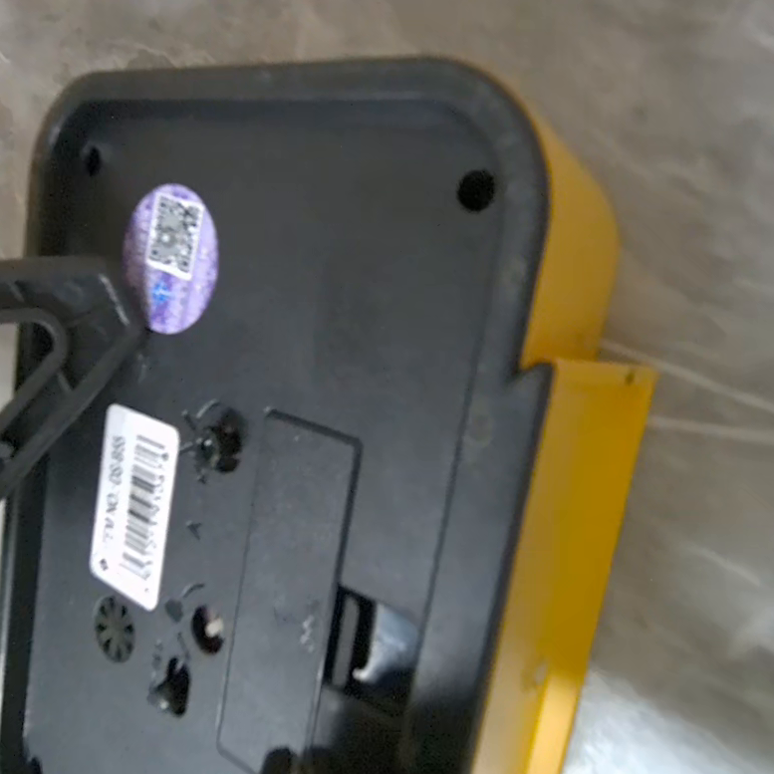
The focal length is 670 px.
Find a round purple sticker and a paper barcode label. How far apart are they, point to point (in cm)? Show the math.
Round purple sticker: pixel (173, 229), depth ~ 11.3 cm
Paper barcode label: pixel (140, 441), depth ~ 12.0 cm
Offset in the image plane ~ 3.4 cm
Depth offset = 12.0 - 11.3 = 0.7 cm
Straight-line distance = sqrt(offset in the image plane**2 + depth offset**2) = sqrt(3.4**2 + 0.7**2) = 3.5 cm
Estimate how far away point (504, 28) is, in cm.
11.5
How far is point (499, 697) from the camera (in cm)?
8.5
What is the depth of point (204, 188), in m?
0.108
